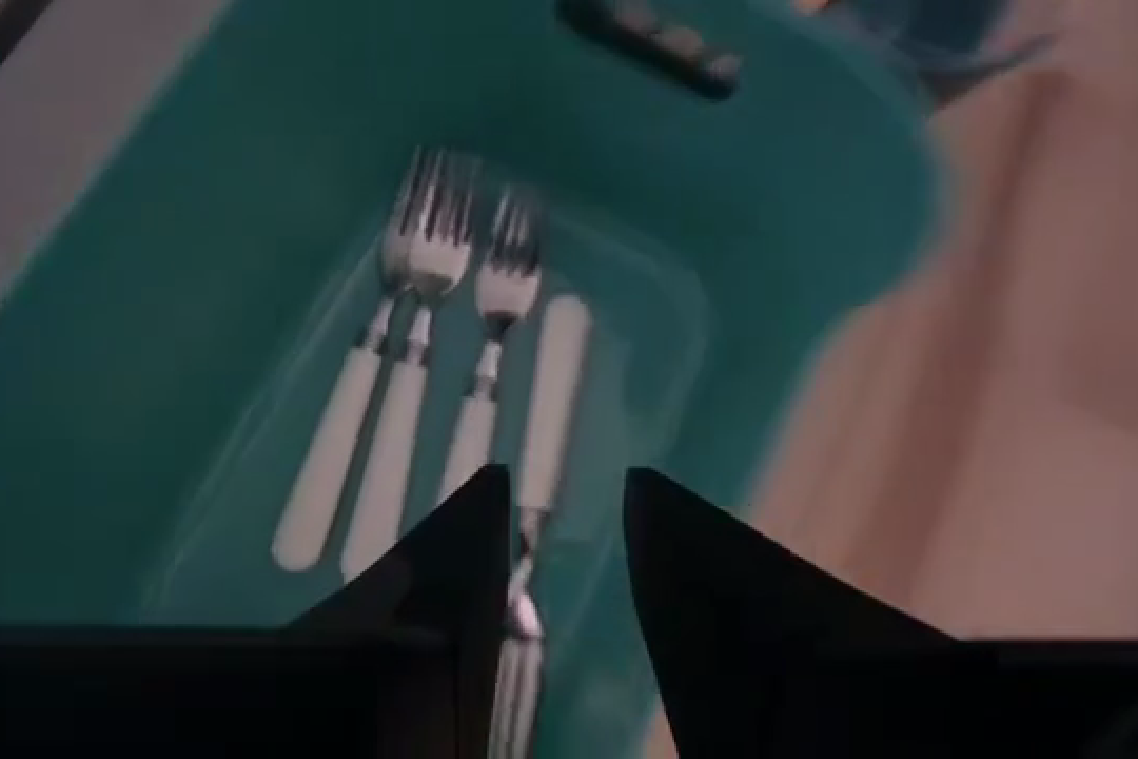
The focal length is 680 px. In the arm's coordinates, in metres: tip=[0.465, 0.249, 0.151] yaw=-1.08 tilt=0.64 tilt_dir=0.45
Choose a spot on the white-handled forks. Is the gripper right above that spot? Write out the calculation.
White-handled forks: at (399, 410)
Where the gripper would land: (536, 555)
Offset right in the image: about -0.051 m
Offset up in the image: about 0.053 m
Image right, in the arm's axes = (cos(yaw), sin(yaw)) = (cos(-1.08), sin(-1.08)) = (0.471, -0.882)
Image up, in the arm's axes = (-sin(yaw), cos(yaw)) = (0.882, 0.471)
Move = offset right * image right + offset up * image up = -0.051 * (0.471, -0.882) + 0.053 * (0.882, 0.471) = (0.023, 0.070) m
Target = tip + move = (0.465, 0.249) + (0.023, 0.070) = (0.488, 0.319) m
Length of the move = sqrt(0.023^2 + 0.070^2) = 0.074 m
Lined up (within 0.02 m)? 0.074 >= 0.02, so no
